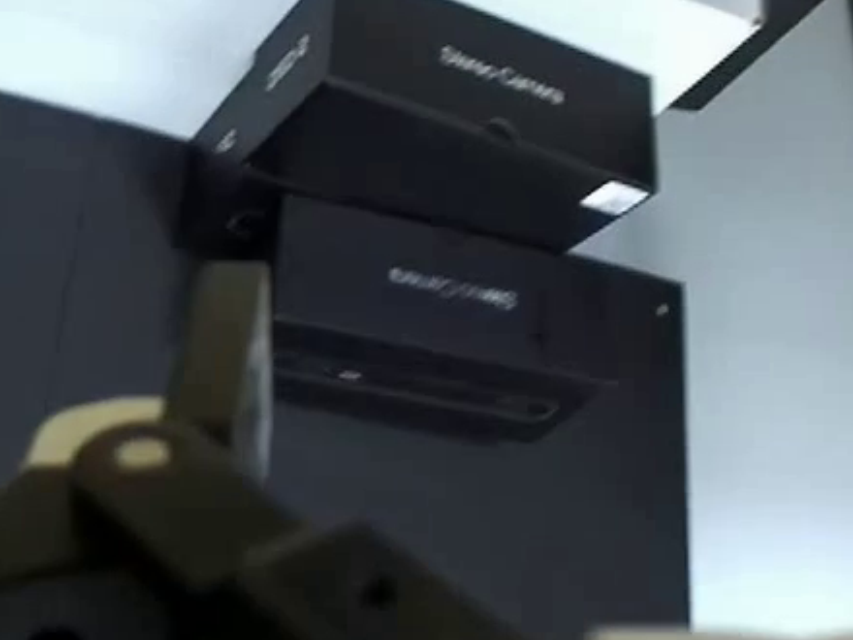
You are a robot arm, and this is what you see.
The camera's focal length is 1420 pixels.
How wide is the dark box at (413, 109) from the gripper's point of view?

4.7 inches.

Give an estimate of the overall length of the dark box at (413, 109).

8.6 inches.

